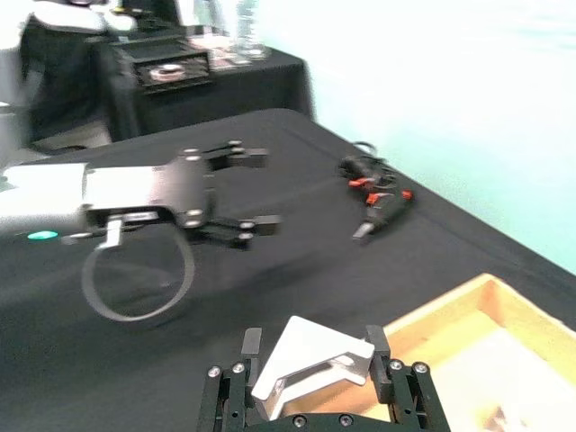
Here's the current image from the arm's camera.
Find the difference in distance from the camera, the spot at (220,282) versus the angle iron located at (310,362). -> The spot at (220,282) sits 21.7 centimeters further back.
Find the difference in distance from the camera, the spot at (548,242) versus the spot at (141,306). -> The spot at (548,242) sits 29.5 centimeters further back.
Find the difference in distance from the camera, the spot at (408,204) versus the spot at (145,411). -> The spot at (408,204) sits 19.6 centimeters further back.
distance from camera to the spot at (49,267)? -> Estimated at 37.7 centimeters.
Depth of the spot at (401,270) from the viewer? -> Its depth is about 36.4 centimeters.
